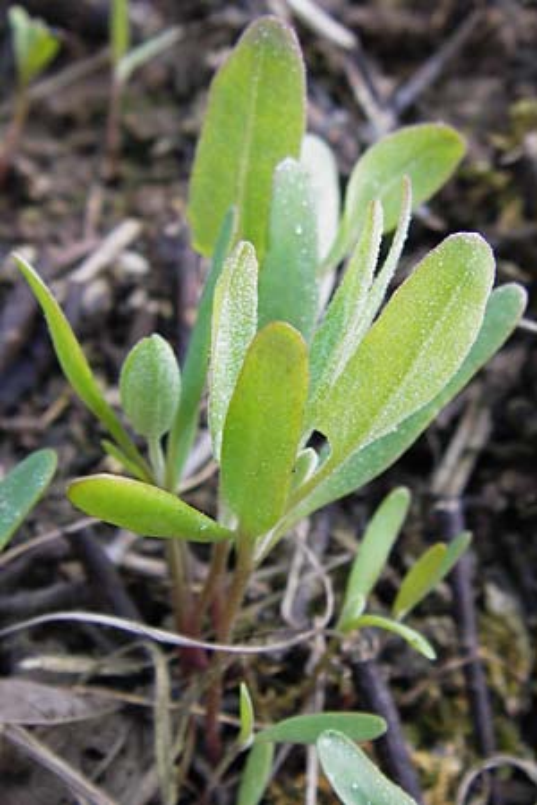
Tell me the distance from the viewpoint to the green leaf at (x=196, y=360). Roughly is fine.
5in.
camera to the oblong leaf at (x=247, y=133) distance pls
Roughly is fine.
About 5in from the camera.
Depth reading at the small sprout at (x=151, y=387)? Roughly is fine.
Around 5in.
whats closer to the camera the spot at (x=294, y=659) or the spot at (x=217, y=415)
the spot at (x=217, y=415)
